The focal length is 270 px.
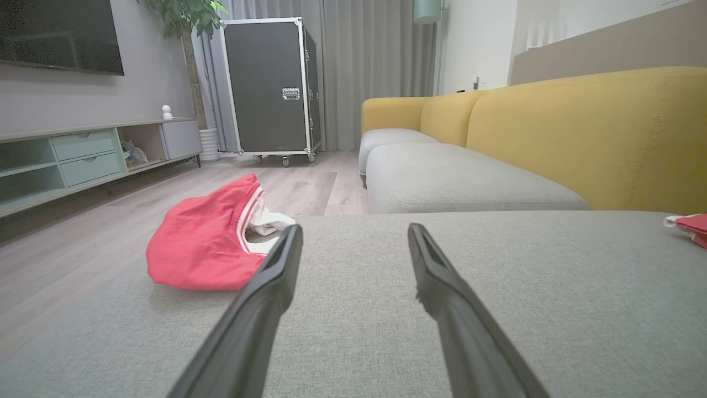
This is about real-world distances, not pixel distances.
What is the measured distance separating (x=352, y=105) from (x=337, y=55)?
634 millimetres

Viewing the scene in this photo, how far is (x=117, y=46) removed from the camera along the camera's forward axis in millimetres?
2054

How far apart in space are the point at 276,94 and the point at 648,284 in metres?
2.743

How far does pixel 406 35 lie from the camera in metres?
3.373

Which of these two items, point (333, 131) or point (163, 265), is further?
point (333, 131)

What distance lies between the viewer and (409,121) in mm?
2855

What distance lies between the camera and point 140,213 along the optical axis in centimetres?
161.2

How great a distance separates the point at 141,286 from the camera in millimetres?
322

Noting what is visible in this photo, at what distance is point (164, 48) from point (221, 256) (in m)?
3.466

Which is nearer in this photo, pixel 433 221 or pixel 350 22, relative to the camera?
pixel 433 221

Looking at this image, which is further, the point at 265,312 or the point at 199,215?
the point at 199,215

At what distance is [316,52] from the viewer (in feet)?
11.194

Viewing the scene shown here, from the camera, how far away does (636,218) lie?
0.486 meters

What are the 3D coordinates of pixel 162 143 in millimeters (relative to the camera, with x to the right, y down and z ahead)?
(-1659, -587, 2291)

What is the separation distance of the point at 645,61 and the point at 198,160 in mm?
3323

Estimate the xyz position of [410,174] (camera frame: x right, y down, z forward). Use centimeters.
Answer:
(18.4, -11.9, 89.0)

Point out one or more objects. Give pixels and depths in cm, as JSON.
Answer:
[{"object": "low TV cabinet", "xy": [83, 155], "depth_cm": 157.7}, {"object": "black flight case", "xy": [270, 88], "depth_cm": 250.6}]

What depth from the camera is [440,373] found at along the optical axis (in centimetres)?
20.4
